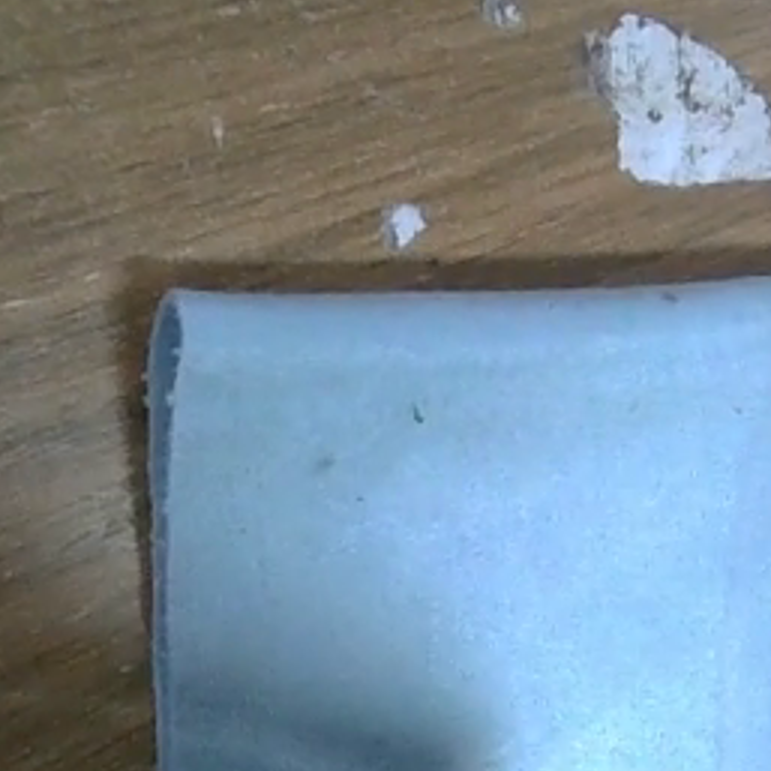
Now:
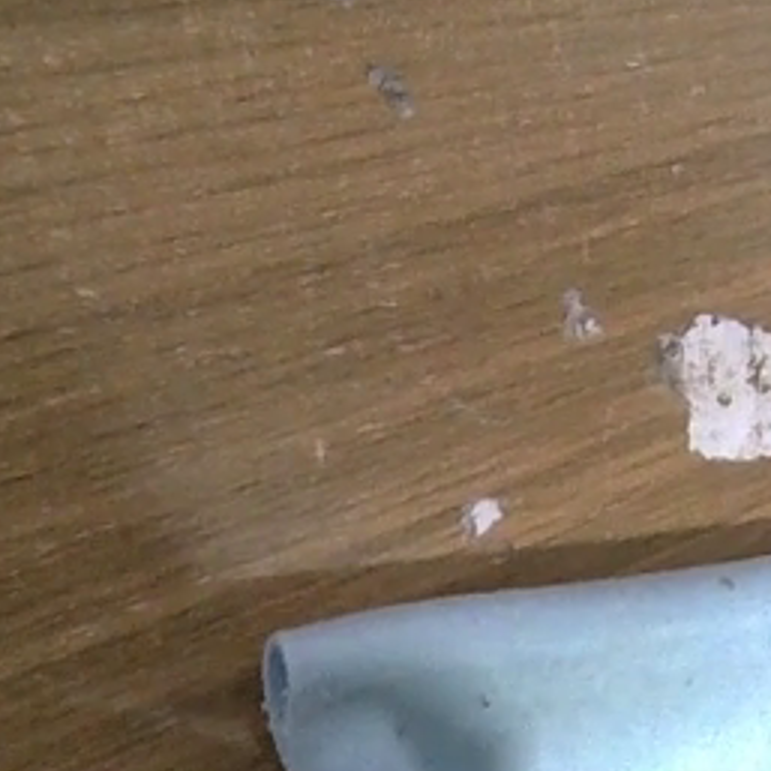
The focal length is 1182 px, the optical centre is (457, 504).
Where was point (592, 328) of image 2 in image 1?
[512, 16]
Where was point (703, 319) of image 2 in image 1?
[629, 19]
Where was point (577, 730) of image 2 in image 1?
[518, 471]
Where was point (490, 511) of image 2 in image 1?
[412, 219]
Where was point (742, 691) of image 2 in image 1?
[687, 437]
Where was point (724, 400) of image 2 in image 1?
[654, 116]
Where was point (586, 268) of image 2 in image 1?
out of view
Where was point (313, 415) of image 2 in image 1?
[207, 86]
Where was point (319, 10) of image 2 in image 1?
out of view
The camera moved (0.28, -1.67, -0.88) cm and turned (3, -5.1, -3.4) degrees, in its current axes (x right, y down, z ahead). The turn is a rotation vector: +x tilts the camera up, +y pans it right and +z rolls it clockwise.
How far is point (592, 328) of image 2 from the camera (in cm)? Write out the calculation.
Same point in image 1: (512, 16)
Lens distortion: small
Without the rotation = (512, 16) rotated by (-3, 5.1, 3.4) degrees = (643, 90)
Shift in y = 90 − 328 = -238 px
Pixels from centre = 90 − 504 = -414 px
Depth = (focal length × move down − pixels from centre × move ahead) / shift = (1182 × (-1.67) − (-414) × (-0.88)) / (-238) = (-1973.94 − 364.32) / (-238) = -2338.26 / (-238) = 9.8 cm
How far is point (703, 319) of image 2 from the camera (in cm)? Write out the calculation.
Same point in image 1: (629, 19)
Lens distortion: small
Without the rotation = (629, 19) rotated by (-3, 5.1, 3.4) degrees = (760, 96)
Shift in y = 96 − 319 = -223 px
Pixels from centre = 96 − 504 = -408 px
Depth = (focal length × move down − pixels from centre × move ahead) / shift = (1182 × (-1.67) − (-408) × (-0.88)) / (-223) = (-1973.94 − 359.04) / (-223) = -2332.98 / (-223) = 10.5 cm
